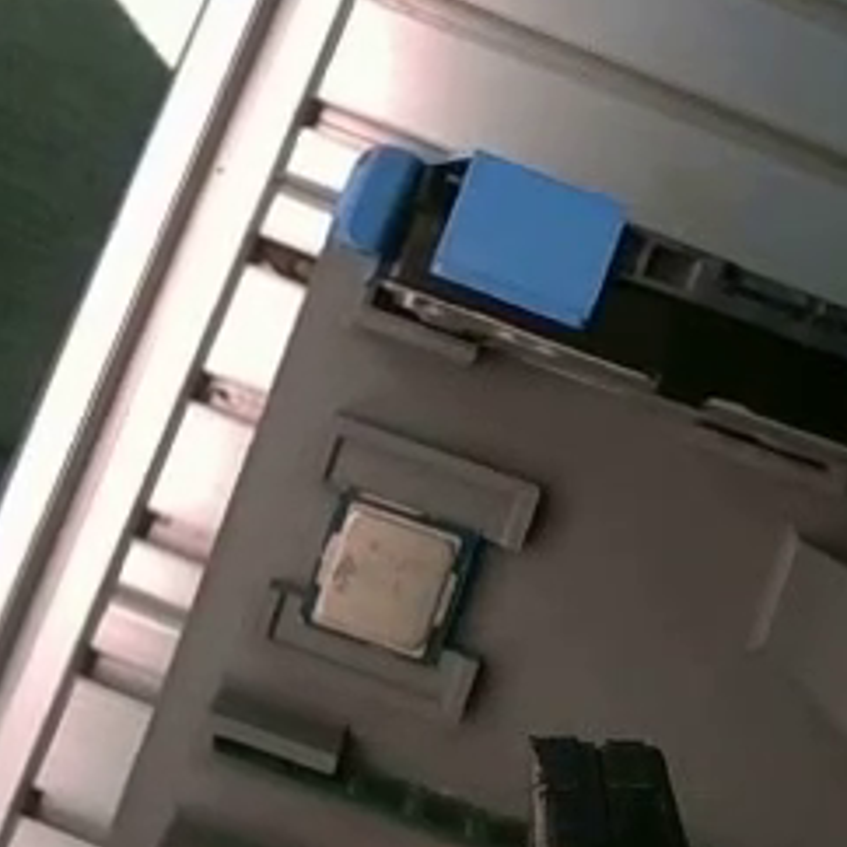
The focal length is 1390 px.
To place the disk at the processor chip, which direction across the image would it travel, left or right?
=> Left
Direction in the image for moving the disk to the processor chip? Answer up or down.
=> Down
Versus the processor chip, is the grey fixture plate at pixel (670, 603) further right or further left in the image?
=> Right
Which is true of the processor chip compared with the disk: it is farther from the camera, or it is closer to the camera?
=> Farther
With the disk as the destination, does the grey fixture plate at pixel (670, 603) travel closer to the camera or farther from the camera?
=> Closer
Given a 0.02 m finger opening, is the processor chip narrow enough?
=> No
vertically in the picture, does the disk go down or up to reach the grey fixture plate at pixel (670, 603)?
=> Down
